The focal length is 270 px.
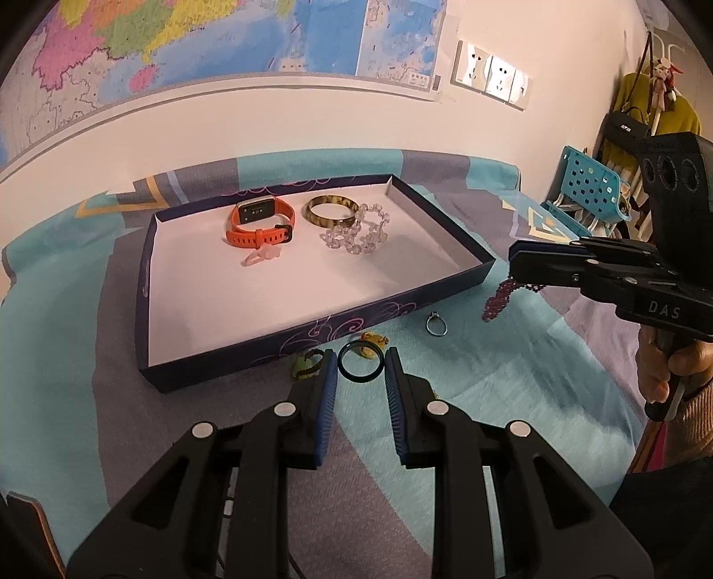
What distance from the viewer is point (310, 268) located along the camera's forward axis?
0.235 metres

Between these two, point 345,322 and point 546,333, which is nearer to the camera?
point 345,322

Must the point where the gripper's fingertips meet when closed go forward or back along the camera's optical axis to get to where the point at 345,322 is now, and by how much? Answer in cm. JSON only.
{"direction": "forward", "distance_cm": 4.7}

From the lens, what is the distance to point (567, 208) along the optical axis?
0.703 m

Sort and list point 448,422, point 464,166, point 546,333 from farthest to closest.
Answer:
point 464,166
point 546,333
point 448,422

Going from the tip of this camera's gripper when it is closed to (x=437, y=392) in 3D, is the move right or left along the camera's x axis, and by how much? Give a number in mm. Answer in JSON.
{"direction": "right", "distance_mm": 54}

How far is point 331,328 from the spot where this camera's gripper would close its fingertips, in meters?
0.048

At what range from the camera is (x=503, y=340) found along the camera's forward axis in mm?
210

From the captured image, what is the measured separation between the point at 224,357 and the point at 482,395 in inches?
6.86

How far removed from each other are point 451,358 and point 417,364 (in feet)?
0.095

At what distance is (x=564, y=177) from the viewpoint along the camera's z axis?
0.670 metres

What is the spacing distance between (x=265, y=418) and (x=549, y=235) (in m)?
0.465

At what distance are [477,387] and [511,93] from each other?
581mm

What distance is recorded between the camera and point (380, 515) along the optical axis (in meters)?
0.110

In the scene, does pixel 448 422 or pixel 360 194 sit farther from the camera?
pixel 360 194

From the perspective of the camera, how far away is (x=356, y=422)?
0.150 metres

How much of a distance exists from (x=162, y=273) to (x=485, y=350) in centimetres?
28.7

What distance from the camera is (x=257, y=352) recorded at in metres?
0.155

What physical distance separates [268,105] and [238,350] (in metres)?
0.300

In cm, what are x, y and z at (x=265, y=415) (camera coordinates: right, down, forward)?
(-2.9, 4.0, 7.4)

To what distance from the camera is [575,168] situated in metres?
0.615

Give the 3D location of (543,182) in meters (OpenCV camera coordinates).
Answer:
(0.596, -0.337, 0.691)

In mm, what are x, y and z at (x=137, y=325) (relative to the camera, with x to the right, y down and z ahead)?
(-143, 25, 132)

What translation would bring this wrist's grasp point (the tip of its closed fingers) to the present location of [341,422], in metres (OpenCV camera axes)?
(-0.010, 0.046, 0.019)

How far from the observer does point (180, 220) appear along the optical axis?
0.237 m

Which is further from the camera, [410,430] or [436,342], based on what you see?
[436,342]

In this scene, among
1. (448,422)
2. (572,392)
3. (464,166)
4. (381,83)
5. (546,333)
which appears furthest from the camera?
(464,166)
